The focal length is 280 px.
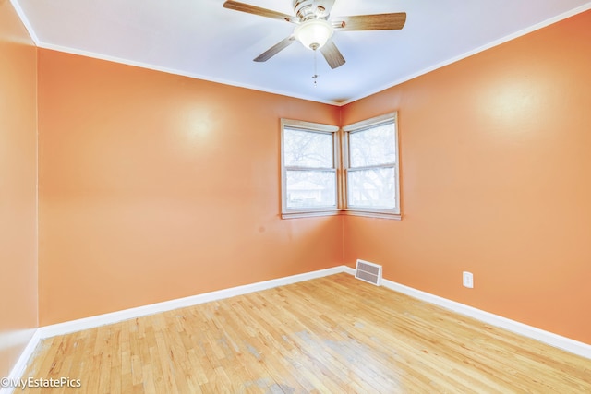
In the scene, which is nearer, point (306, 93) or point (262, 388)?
point (262, 388)

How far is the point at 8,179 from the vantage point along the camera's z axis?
5.93 ft

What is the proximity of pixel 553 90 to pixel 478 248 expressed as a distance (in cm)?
142

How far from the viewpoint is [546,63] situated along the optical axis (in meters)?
2.19

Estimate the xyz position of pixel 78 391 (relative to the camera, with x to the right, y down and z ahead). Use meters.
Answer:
(-1.36, 1.22, 1.74)

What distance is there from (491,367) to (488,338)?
45 centimetres

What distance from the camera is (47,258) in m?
2.41

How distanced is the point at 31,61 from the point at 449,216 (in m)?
4.00

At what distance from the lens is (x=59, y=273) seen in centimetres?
246

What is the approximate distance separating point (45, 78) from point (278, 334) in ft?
9.84

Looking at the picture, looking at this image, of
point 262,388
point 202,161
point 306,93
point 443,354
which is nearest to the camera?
point 262,388

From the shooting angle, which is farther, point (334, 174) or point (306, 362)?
point (334, 174)

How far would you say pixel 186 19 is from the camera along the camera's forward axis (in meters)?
2.11

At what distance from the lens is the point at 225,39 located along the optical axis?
238 centimetres

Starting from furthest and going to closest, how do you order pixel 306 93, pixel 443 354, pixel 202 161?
1. pixel 306 93
2. pixel 202 161
3. pixel 443 354

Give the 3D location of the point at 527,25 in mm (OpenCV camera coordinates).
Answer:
(1860, -1376, 2223)

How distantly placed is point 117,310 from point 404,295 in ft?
9.98

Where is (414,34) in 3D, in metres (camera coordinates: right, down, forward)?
(1.01, -1.38, 2.36)

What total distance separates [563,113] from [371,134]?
197cm

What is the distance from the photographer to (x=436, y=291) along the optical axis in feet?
9.82

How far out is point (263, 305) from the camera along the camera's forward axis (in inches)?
118

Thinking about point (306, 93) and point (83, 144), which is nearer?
point (83, 144)

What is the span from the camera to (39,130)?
93.7 inches
